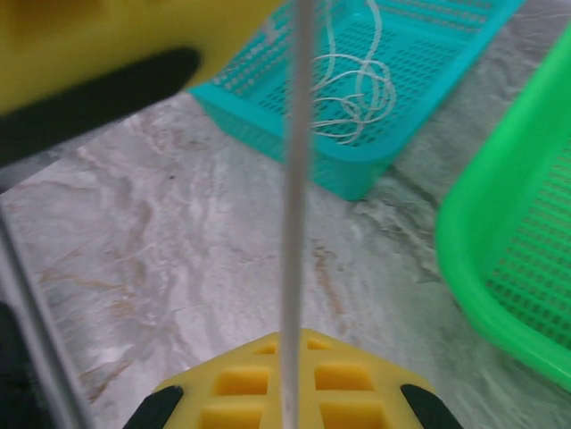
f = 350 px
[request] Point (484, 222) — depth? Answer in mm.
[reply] 251 millimetres
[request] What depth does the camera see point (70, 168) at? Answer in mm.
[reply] 412 millimetres
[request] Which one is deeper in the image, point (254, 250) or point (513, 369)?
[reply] Point (254, 250)
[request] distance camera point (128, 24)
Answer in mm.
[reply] 28 millimetres
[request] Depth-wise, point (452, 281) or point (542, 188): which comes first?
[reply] Point (452, 281)
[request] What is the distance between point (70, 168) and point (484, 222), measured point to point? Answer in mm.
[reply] 437 millimetres
